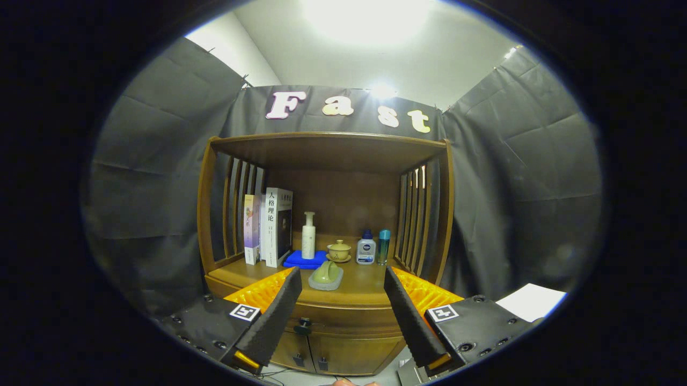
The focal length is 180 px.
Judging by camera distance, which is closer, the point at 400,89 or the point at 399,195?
the point at 399,195

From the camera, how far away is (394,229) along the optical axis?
0.639 metres

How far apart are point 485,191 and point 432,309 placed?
3.744 feet

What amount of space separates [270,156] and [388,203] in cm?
44.9

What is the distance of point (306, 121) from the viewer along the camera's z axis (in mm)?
1035

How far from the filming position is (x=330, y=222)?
25.22 inches

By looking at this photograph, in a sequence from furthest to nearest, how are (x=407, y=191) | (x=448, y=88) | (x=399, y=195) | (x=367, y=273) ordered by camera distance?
(x=448, y=88) → (x=399, y=195) → (x=407, y=191) → (x=367, y=273)

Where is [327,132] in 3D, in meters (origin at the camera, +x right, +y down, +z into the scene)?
(-0.039, -0.149, 0.315)

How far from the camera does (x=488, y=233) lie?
0.744m

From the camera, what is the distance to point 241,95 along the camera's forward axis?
90.3cm

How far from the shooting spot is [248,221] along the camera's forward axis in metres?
0.427

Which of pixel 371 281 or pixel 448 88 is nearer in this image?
pixel 371 281

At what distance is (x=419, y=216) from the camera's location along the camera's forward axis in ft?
1.434

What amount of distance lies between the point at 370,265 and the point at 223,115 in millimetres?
1327

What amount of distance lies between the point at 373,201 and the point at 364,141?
348 millimetres

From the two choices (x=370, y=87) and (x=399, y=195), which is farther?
(x=370, y=87)

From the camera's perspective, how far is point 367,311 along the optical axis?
10.90 inches

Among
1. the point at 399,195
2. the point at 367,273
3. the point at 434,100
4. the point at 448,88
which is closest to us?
the point at 367,273

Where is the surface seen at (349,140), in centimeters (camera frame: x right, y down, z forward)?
(0.3, -13.6, 32.9)

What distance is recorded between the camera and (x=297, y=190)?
25.40 inches

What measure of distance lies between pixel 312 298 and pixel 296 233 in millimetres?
353

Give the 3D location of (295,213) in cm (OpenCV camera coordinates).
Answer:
(-19.5, 5.8, 63.6)

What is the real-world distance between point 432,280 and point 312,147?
0.425m
